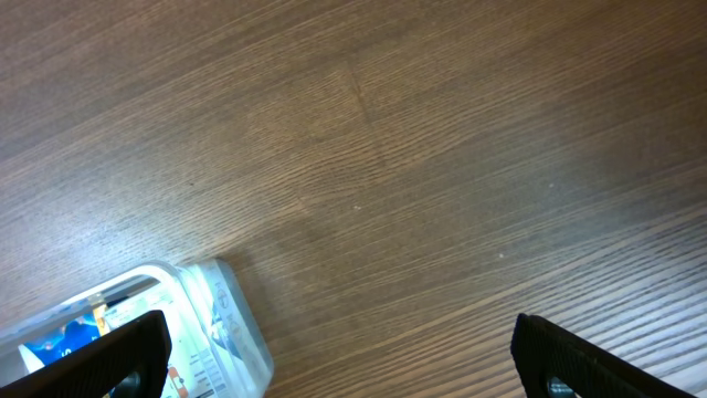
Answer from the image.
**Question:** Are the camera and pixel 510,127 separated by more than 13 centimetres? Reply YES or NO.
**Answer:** YES

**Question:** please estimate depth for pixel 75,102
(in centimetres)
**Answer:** 31.3 centimetres or so.

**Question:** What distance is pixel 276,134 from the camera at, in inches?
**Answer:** Maybe 11.8 inches.

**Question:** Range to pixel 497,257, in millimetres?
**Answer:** About 286 millimetres from the camera.

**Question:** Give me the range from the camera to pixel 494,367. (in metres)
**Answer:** Maybe 0.284 metres.

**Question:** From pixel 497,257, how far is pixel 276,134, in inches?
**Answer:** The distance is about 8.1 inches.

